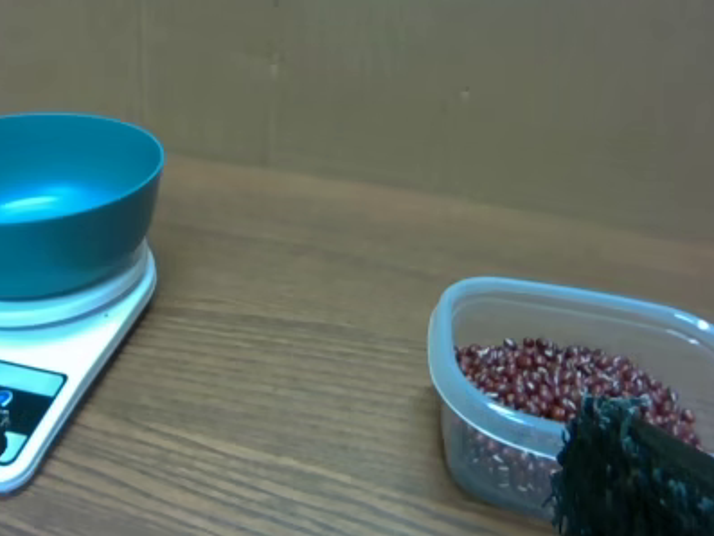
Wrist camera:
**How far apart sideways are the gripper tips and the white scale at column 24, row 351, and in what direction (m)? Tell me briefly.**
Roughly 0.15m left for the white scale.

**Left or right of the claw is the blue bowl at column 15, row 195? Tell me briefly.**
Easy: left.

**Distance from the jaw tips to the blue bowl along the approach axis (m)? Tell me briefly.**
Looks like 0.32m.

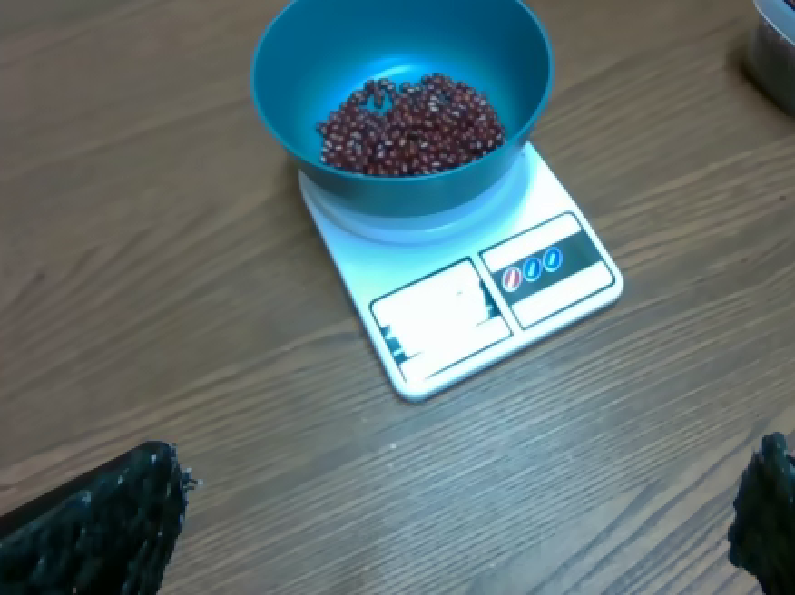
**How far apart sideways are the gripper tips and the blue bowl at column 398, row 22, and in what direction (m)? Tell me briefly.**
Roughly 0.05m left for the blue bowl.

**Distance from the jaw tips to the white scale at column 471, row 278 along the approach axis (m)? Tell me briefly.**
Looks like 0.25m.

